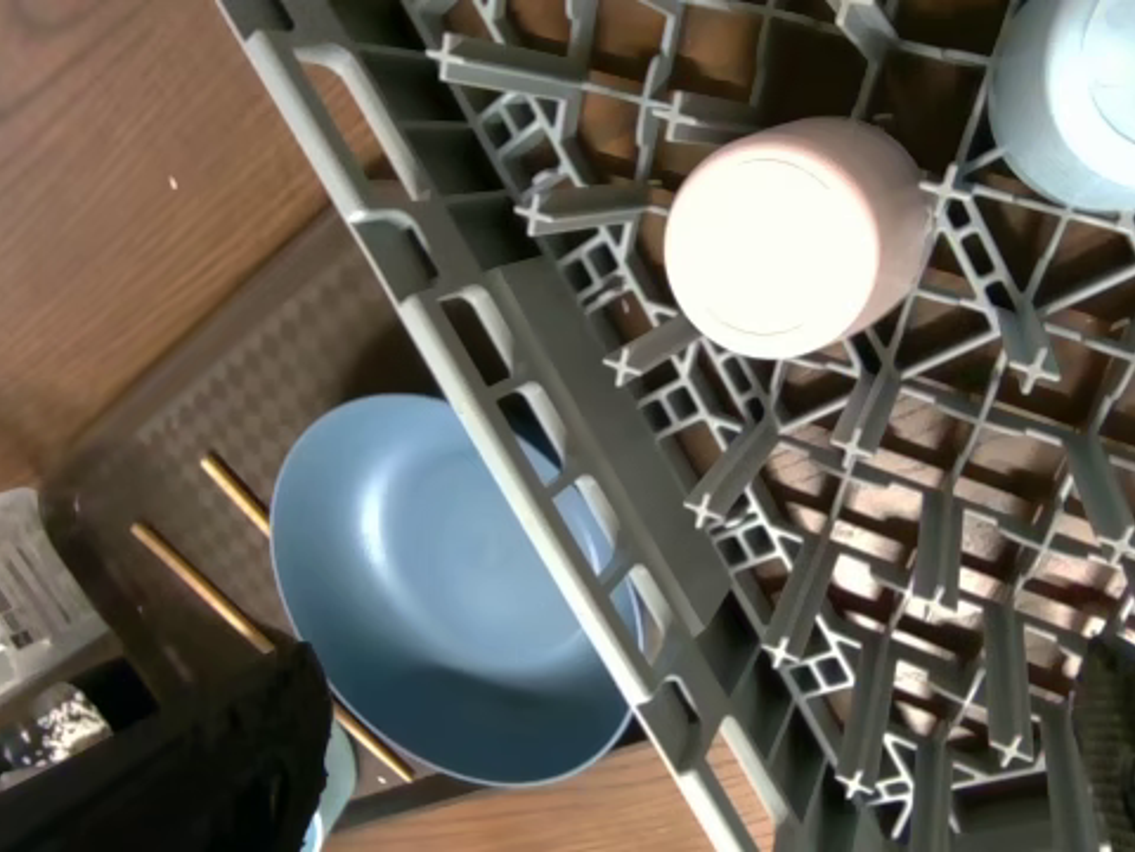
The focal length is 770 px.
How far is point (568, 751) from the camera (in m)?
0.367
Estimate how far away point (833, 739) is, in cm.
34.8
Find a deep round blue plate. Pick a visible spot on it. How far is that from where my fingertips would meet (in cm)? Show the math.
Where the fingertips would meet: pixel (681, 704), depth ≈ 9.5 cm
Deep round blue plate: pixel (419, 592), depth ≈ 41.9 cm
Ahead = object depth - fingertip depth = 41.9 - 9.5 = 32.4 cm
Right of the fingertips ≈ -14.4 cm
Down from the fingertips ≈ 5.8 cm
Distance = sqrt(ahead^2 + right^2 + down^2) = sqrt(32.4^2 + (-14.4)^2 + 5.8^2) = 35.9 cm
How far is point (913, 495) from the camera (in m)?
0.313
